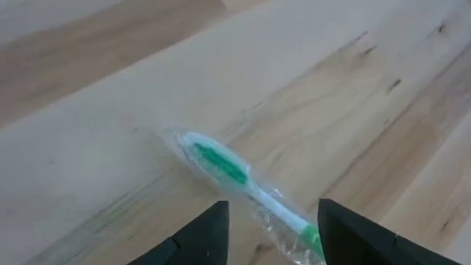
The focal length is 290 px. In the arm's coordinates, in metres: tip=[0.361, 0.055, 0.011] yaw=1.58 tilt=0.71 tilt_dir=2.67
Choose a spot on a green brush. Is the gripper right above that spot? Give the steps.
Green brush: pixel (231, 172)
Going straight down, the gripper lands at: (254, 212)
Error right in the image ≈ -0.013 m
Error up in the image ≈ 0.016 m
Image right, in the arm's axes = (cos(yaw), sin(yaw)) = (cos(1.58), sin(1.58)) = (-0.009, 1.000)
Image up, in the arm's axes = (-sin(yaw), cos(yaw)) = (-1.000, -0.009)
Move = error right × image right + error up × image up = -0.013 × (-0.009, 1.000) + 0.016 × (-1.000, -0.009) = (-0.016, -0.013) m
Goal = tip + move = (0.361, 0.055) + (-0.016, -0.013) = (0.345, 0.042) m
Distance to move = √((-0.016)² + (-0.013)²) = 0.021 m
Lined up (within 0.02 m)? 0.021 ≥ 0.02, so no
